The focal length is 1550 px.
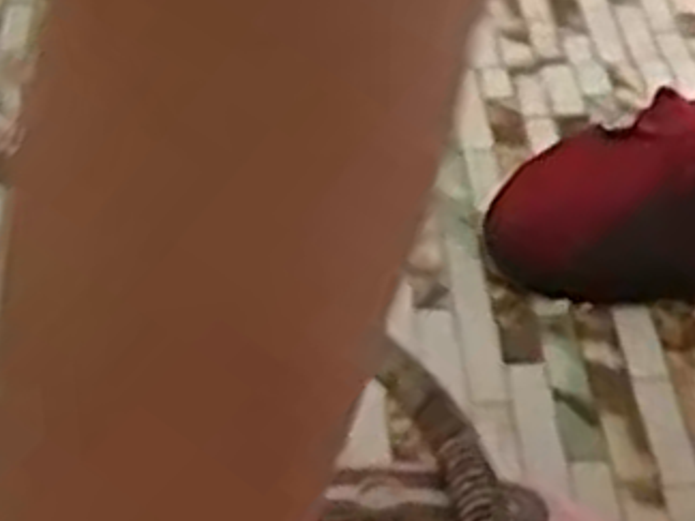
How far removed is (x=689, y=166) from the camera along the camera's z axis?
0.613 meters

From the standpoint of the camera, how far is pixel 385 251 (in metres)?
0.259

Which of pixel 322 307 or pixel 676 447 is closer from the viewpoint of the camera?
pixel 322 307

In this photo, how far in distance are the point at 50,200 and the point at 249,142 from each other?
32mm

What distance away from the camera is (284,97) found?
0.241 metres

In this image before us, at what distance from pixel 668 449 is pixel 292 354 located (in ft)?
1.141

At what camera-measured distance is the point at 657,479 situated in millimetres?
562

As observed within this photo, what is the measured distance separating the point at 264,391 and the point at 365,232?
31 millimetres

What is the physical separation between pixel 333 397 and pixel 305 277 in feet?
0.075

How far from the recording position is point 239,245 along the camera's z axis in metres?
0.249

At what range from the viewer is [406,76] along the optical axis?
0.248 metres

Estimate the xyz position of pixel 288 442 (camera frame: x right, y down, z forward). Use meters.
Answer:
(-0.010, 0.031, 0.262)

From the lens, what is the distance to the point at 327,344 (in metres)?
0.260

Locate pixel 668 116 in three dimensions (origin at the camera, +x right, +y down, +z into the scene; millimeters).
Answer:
(130, -58, 630)

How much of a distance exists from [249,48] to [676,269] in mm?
412

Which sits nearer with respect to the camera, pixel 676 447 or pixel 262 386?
pixel 262 386

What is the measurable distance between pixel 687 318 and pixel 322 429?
381 mm

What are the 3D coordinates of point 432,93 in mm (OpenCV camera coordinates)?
(14, -27, 251)

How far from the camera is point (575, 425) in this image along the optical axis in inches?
22.64

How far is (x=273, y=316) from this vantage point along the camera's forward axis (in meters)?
0.255

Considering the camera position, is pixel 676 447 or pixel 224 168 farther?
pixel 676 447
